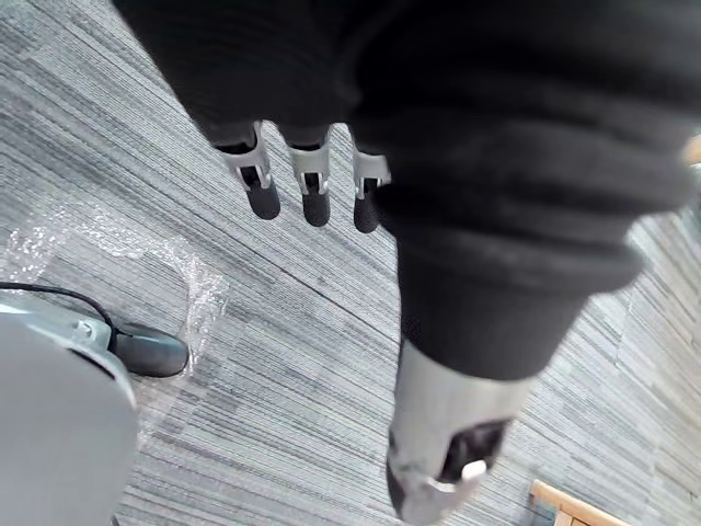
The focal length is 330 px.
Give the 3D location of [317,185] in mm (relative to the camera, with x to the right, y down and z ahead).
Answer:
(-20, -43, 161)

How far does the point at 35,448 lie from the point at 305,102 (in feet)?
0.458

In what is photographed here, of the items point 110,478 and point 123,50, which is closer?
point 110,478

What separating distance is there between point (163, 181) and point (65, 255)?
16.1 centimetres

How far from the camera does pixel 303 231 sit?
1.917 ft

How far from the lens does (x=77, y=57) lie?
1.491 ft

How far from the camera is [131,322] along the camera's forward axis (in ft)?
1.555

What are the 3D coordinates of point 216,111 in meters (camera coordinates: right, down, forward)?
(-0.031, -0.036, 0.073)

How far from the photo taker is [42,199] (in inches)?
17.11

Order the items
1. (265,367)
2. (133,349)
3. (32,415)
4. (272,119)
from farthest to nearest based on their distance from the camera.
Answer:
1. (265,367)
2. (133,349)
3. (32,415)
4. (272,119)

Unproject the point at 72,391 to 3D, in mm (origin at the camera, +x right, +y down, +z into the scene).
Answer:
(-102, 42, 118)

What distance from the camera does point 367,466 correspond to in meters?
0.623

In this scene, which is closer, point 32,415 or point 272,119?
point 272,119

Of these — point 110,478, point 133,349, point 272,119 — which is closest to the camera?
point 272,119

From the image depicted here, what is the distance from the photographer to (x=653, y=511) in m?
1.048

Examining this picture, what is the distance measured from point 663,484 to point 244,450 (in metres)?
1.379

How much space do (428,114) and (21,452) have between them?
0.504ft

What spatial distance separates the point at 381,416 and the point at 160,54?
2.179ft

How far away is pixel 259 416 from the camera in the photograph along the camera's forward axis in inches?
21.37

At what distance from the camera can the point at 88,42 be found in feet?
1.511

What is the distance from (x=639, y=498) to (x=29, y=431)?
1.480 meters

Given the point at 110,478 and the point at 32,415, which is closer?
the point at 32,415

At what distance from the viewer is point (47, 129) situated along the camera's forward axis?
439 mm
